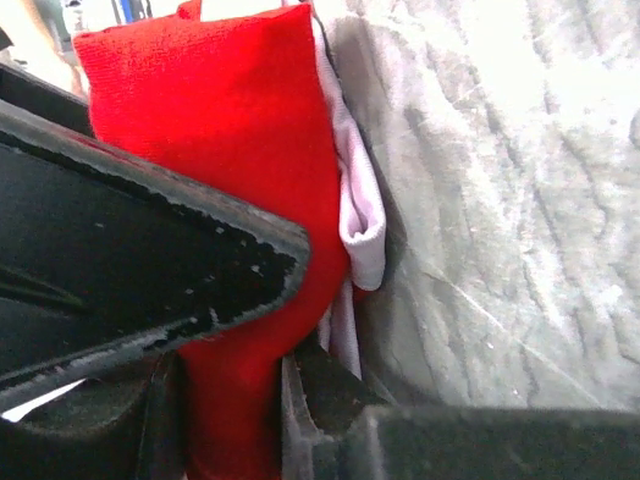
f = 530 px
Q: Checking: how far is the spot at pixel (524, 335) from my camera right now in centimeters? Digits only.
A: 7.4
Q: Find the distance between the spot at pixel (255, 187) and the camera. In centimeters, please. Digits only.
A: 9.0
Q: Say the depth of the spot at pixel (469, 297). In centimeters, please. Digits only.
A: 8.3
